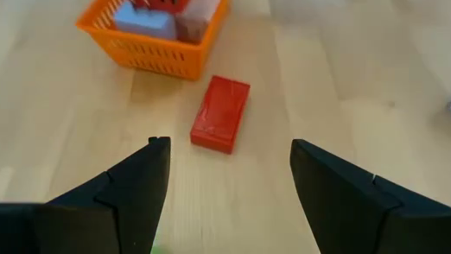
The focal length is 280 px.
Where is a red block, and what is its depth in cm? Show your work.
Location: (219, 112)
Edges: (200, 107), (240, 119)
Size in pixels = √((240 − 200)² + (119 − 107)²) = 42 px
Actual size ≈ 3.4 cm
Distance = focal length × actual size ÷ size in pixels = 280 × 3.4 ÷ 42 = 22.7 cm
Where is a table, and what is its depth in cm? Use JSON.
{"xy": [339, 55], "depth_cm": 27.9}
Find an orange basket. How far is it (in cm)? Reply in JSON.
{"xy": [151, 46], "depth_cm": 22.8}
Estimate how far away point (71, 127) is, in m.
0.241
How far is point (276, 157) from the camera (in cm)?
22.1
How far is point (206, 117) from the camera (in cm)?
22.6
